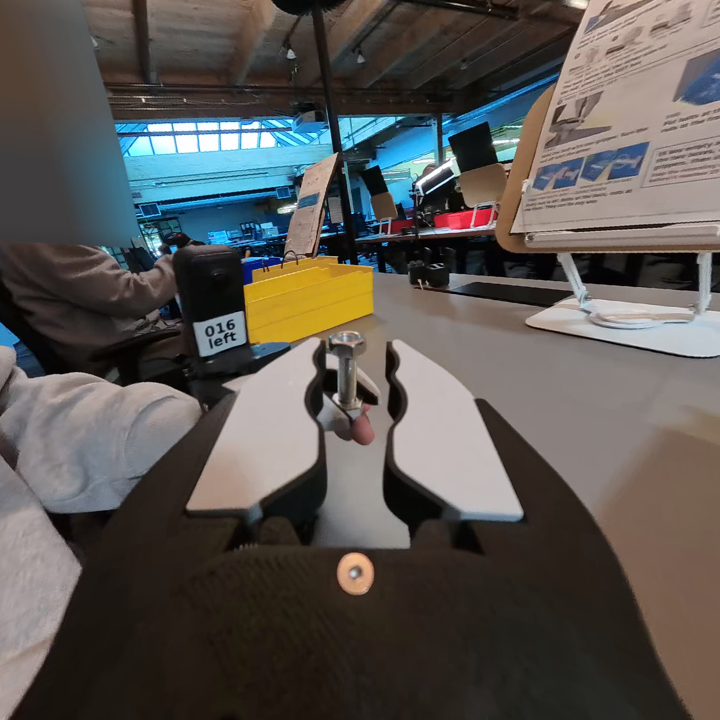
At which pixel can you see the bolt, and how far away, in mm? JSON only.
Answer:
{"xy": [345, 372], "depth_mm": 152}

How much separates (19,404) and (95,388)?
57 mm

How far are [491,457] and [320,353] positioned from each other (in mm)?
69

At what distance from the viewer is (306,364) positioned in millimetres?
109

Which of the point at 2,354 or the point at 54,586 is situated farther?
the point at 2,354

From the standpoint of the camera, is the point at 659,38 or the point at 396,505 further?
the point at 659,38

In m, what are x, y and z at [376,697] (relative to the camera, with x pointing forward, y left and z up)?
(0.039, -0.002, -0.042)

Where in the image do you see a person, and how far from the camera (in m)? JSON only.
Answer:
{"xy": [68, 294], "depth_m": 0.818}

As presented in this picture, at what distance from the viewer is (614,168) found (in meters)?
0.373

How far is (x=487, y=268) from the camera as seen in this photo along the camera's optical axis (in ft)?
7.969

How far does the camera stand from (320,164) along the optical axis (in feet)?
4.667

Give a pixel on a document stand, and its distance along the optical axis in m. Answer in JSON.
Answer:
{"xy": [627, 326], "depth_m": 0.439}

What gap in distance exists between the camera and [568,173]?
0.414 metres

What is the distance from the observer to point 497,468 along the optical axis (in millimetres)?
74

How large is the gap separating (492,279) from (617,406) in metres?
0.587

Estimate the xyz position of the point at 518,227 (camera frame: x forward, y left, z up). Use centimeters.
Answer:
(46.3, -23.6, 19.8)

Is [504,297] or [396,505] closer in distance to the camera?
[396,505]

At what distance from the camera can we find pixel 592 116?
1.302 ft

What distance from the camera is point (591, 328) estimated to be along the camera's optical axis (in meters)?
0.458

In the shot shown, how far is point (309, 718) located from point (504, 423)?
7.3 centimetres
